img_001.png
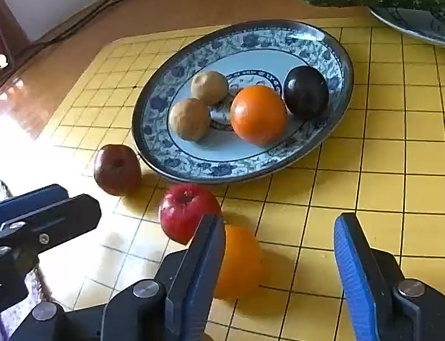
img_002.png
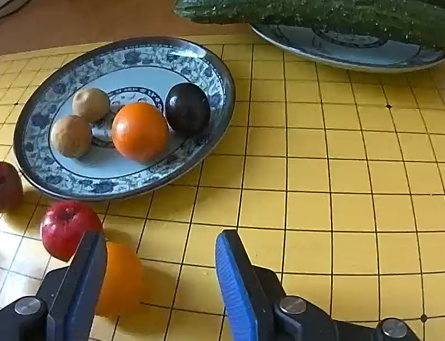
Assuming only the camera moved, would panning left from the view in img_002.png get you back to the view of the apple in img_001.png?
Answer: yes
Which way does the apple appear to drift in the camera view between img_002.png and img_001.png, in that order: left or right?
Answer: right
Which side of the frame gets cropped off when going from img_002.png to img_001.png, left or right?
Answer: right
